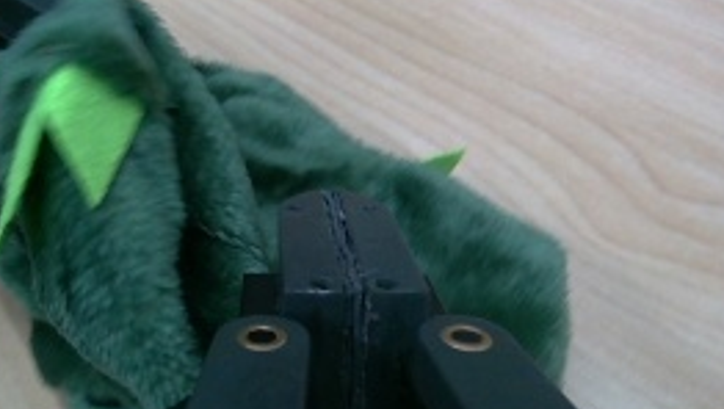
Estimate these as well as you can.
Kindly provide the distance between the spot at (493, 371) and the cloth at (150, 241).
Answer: My estimate is 61 millimeters.
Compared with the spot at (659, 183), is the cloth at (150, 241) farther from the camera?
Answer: nope
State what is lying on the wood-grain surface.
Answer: Dark green fuzzy fabric item
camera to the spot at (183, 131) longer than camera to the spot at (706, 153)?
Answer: nope
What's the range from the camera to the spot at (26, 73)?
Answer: The depth is 100 millimeters.
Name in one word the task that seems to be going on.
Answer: Grasping
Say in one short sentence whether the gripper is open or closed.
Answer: The gripper is closed.
